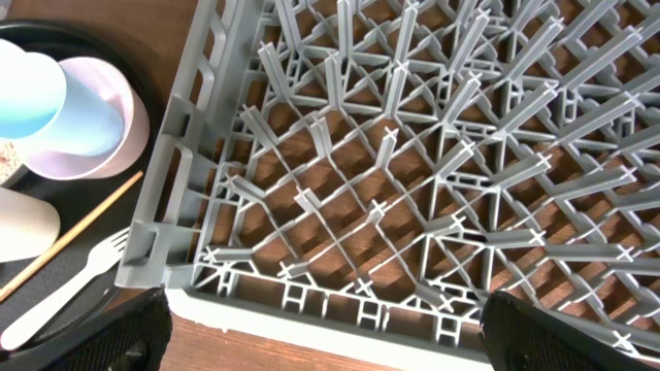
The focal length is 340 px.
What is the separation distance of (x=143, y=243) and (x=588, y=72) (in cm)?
39.1

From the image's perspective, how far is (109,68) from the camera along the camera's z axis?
12.98 inches

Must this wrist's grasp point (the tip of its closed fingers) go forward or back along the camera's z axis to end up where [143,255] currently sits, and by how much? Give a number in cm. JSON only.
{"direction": "forward", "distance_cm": 15.2}

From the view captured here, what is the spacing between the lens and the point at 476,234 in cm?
30.0

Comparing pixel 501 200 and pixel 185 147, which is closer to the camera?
pixel 185 147

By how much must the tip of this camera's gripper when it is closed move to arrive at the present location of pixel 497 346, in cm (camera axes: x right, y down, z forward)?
(4.5, 0.8, -0.6)

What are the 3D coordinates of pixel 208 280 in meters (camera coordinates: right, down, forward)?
(-0.109, 0.089, 0.308)

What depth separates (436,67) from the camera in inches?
13.11

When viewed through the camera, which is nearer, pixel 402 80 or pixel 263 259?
pixel 402 80

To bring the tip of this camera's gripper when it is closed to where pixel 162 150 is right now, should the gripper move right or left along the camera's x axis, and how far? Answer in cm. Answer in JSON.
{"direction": "left", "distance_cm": 12.1}

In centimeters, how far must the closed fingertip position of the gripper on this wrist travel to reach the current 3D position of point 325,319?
22.1

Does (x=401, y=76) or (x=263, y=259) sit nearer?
(x=401, y=76)

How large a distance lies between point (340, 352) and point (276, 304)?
7.3cm

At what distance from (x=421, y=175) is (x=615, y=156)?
17.6 cm

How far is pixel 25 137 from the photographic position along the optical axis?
27.9 cm

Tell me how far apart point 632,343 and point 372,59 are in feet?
1.076

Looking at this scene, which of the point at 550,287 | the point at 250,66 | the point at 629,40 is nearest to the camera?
the point at 629,40

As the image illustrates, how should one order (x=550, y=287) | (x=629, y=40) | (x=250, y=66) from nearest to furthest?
(x=629, y=40) < (x=550, y=287) < (x=250, y=66)

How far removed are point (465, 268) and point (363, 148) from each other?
0.480 feet

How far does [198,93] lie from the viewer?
0.319m

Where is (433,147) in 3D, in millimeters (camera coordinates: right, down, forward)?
(103, -36, 326)

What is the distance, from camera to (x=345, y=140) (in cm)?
33.0

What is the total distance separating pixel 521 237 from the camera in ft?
0.775

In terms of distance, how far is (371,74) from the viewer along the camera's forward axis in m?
0.336

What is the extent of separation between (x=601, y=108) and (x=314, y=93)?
9.70 inches

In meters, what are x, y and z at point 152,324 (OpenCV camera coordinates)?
(-0.045, 0.036, 0.085)

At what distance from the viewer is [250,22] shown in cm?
34.0
